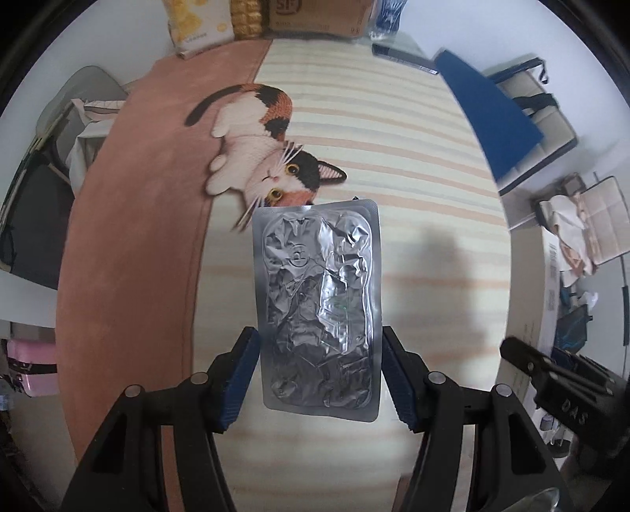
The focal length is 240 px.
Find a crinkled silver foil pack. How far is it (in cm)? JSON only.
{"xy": [320, 303], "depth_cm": 9.9}
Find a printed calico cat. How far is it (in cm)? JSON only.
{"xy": [268, 158], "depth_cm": 30.0}
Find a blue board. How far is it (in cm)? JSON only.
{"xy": [488, 118], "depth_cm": 54.3}
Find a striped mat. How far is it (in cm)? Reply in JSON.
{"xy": [414, 189], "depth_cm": 30.6}
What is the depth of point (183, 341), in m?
0.237
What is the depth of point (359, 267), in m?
0.099
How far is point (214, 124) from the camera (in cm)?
31.1
